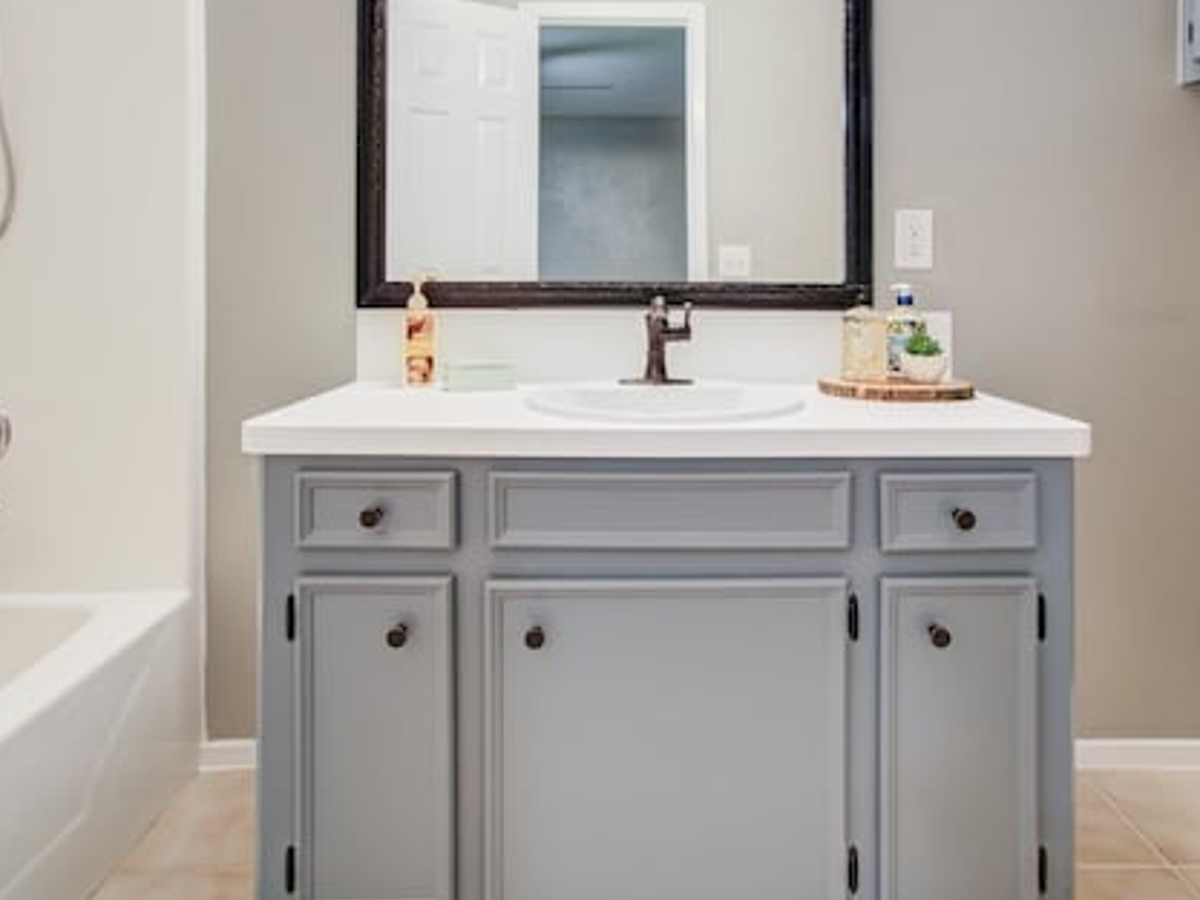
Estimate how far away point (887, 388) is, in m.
1.754
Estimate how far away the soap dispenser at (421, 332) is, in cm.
190.0
